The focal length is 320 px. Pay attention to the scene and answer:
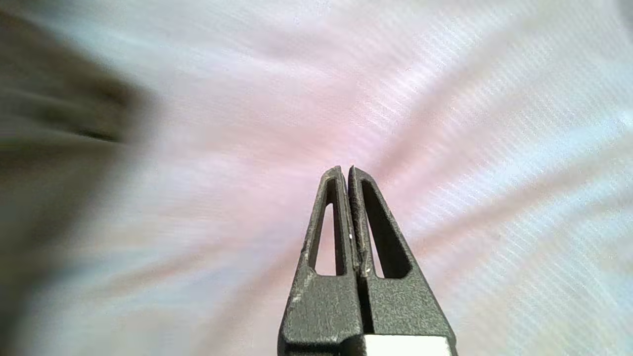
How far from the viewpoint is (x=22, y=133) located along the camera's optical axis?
0.155 m

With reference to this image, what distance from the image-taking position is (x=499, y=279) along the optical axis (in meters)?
0.232

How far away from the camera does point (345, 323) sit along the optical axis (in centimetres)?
6.9

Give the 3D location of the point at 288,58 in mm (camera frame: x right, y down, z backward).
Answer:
(-18, -75, -198)

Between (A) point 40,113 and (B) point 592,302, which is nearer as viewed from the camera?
(A) point 40,113

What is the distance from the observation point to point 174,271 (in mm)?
165

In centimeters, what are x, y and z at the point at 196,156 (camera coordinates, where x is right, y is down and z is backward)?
(-6.9, -1.3, -18.1)

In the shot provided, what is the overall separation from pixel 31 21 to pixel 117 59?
40 mm

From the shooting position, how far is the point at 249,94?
0.624 ft

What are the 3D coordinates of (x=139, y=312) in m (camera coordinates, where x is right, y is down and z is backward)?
(-0.090, 0.067, -0.158)

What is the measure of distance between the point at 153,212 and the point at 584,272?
322mm

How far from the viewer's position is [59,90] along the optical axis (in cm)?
16.1

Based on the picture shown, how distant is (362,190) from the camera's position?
112 mm

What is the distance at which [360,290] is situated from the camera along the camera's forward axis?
79 mm

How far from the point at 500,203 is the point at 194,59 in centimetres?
23.6

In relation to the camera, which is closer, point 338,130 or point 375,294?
point 375,294

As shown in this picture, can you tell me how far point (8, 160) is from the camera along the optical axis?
0.497 ft

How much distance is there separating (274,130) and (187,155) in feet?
0.171

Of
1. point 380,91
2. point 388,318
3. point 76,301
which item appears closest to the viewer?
point 388,318

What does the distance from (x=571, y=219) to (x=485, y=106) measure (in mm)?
121

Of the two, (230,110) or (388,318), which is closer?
(388,318)

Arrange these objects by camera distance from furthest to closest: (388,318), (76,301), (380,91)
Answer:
(380,91), (76,301), (388,318)

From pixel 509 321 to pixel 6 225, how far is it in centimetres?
30.8
